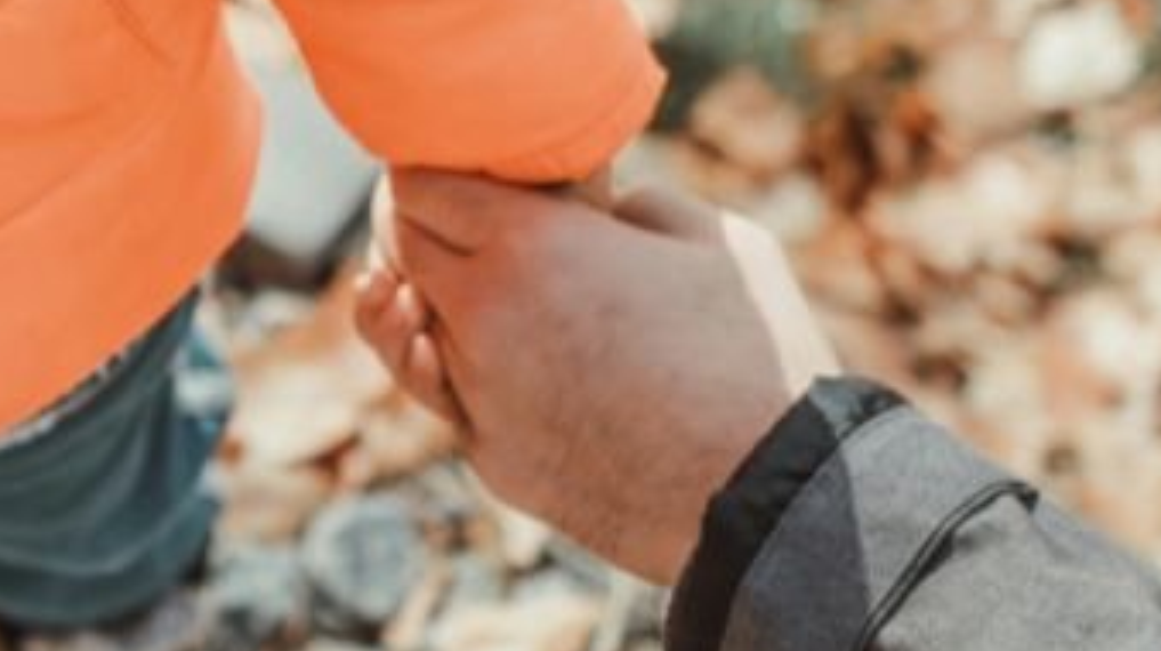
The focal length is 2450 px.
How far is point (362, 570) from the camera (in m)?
2.14
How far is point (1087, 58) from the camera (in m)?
2.39
